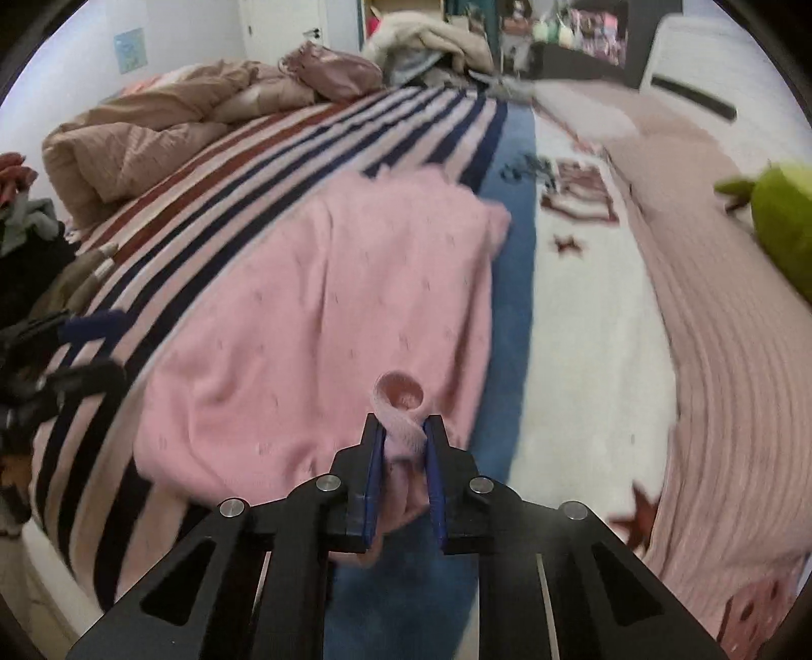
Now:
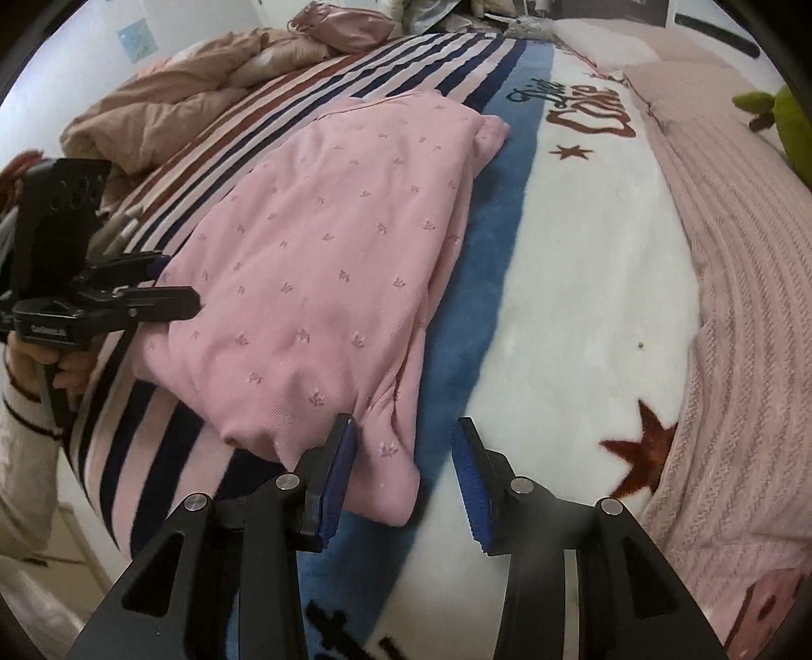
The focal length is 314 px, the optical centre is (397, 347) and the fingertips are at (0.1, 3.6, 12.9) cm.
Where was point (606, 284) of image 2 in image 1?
[605, 385]
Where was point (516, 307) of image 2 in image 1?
[534, 409]
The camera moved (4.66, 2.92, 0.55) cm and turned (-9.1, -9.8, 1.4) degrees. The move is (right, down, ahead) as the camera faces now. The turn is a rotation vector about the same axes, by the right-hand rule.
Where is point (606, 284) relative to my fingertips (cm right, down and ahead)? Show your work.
Match in image 1: (605, 385)
Lens distortion: too large to triangulate
Depth by eye ≈ 13.8 cm
Right of the camera ≈ 11.2 cm
Down from the camera ≈ -3.4 cm
From the fingertips = (right, down, depth) - fingertips = (11.2, -3.4, 13.8) - (0.1, 3.6, 12.9) = (11.1, -7.0, 0.9) cm
Between the fingers? no
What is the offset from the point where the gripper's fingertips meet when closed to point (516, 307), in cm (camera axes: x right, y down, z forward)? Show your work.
Match in image 1: (534, 409)
Lens distortion: too large to triangulate
Depth by eye ≈ 14.5 cm
Right of the camera ≈ 5.8 cm
Down from the camera ≈ -1.9 cm
From the fingertips = (right, down, depth) - fingertips = (5.8, -1.9, 14.5) - (0.1, 3.6, 12.9) = (5.7, -5.5, 1.6) cm
Between the fingers? no
